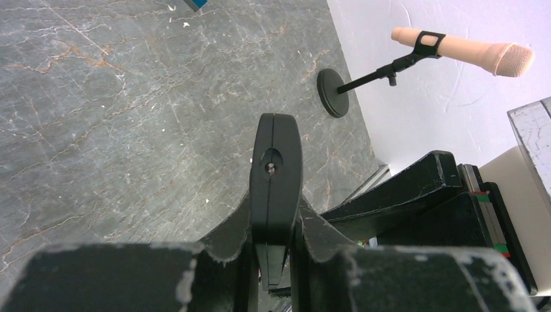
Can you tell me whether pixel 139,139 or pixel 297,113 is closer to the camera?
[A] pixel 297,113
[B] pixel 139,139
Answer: [B]
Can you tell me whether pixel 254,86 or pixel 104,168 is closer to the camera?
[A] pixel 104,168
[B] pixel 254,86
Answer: [A]
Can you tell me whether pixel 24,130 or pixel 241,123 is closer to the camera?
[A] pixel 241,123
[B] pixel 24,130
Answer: [B]
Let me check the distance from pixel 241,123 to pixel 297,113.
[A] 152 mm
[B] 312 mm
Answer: [A]
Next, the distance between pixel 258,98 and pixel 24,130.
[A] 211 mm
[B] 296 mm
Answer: [B]
